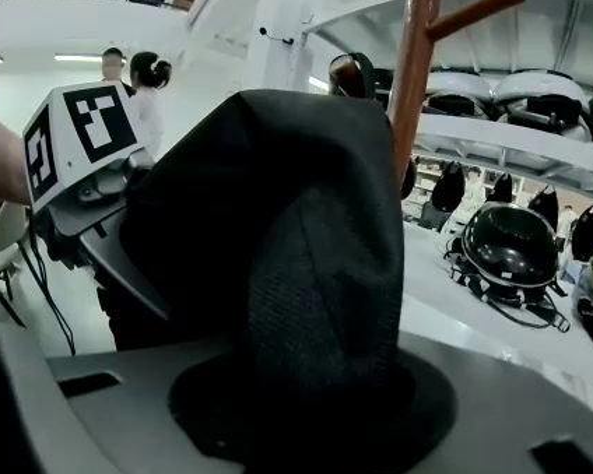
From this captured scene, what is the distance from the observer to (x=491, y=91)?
1.269 ft

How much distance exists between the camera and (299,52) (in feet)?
2.35

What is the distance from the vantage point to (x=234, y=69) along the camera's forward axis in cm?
310.7

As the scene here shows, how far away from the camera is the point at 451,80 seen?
40.0 centimetres

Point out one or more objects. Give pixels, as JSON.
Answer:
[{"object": "backpack", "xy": [293, 253]}]

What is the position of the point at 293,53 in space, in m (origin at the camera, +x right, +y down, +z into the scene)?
(-0.036, -0.795, 0.733)

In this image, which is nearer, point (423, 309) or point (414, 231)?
point (423, 309)

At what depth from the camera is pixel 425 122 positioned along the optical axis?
40.5 centimetres

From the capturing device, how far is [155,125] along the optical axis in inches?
45.42

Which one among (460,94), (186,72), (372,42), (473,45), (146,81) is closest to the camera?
(460,94)

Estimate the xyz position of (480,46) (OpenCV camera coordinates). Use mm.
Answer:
(702, -735, 444)

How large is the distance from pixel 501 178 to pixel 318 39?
42.26 inches

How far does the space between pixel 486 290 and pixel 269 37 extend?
1.19 meters

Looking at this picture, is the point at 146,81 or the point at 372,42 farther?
the point at 146,81

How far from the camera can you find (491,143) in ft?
1.01

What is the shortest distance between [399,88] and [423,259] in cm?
63.2

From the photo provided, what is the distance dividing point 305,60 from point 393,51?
17.11 inches

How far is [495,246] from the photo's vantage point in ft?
1.44
